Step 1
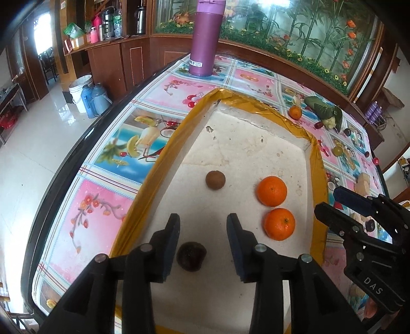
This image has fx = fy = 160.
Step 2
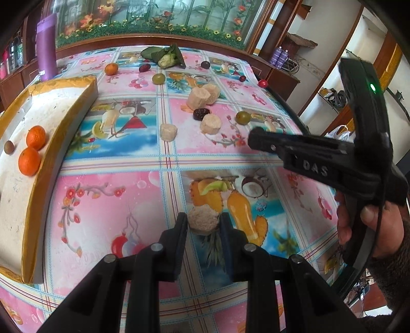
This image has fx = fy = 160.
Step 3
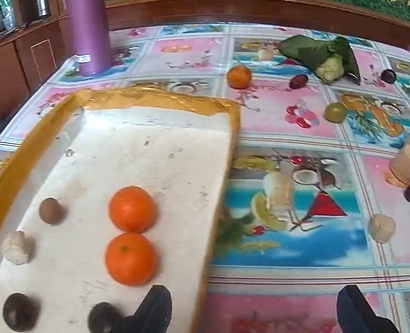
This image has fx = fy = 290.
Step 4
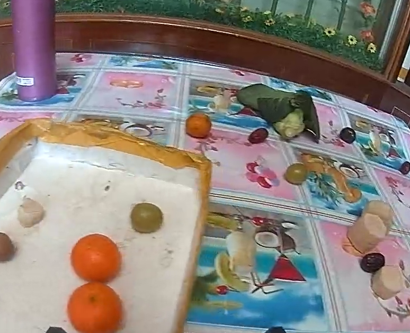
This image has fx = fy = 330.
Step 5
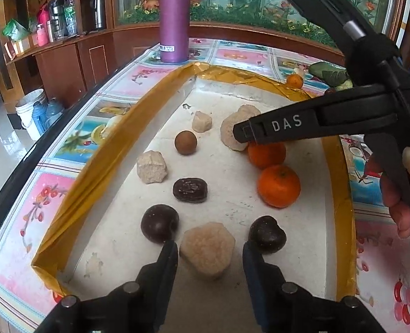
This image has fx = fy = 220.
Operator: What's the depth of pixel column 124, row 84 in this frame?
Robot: 0.328 meters.
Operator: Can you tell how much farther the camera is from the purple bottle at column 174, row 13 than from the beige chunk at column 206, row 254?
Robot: 0.238 meters.
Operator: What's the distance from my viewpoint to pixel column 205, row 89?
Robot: 0.290 meters.
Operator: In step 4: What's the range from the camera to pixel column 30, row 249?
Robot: 0.221 meters.
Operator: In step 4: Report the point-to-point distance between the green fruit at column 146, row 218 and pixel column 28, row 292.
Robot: 0.107 meters.
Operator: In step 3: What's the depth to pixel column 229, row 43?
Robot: 0.476 meters.
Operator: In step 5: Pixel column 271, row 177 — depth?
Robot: 0.159 meters.
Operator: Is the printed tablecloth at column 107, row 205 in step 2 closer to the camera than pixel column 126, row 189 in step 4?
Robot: Yes.
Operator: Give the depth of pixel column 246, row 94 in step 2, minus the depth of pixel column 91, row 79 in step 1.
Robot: -0.704 meters.
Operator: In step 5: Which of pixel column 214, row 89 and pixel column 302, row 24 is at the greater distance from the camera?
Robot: Pixel column 302, row 24.
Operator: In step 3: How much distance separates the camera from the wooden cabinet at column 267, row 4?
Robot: 1.066 meters.
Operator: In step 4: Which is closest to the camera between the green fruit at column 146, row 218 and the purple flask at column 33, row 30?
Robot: The green fruit.
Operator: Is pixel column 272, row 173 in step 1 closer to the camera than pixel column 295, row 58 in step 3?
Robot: Yes.
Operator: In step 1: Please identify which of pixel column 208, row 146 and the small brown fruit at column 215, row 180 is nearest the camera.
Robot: The small brown fruit at column 215, row 180.
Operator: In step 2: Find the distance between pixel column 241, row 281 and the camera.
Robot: 0.066 meters.
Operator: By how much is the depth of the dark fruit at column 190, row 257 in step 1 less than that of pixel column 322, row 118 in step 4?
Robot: 0.421 meters.
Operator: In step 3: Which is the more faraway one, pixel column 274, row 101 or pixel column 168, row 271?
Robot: Pixel column 274, row 101.
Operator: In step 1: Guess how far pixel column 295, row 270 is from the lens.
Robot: 0.062 meters.
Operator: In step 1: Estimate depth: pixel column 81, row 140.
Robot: 0.185 meters.
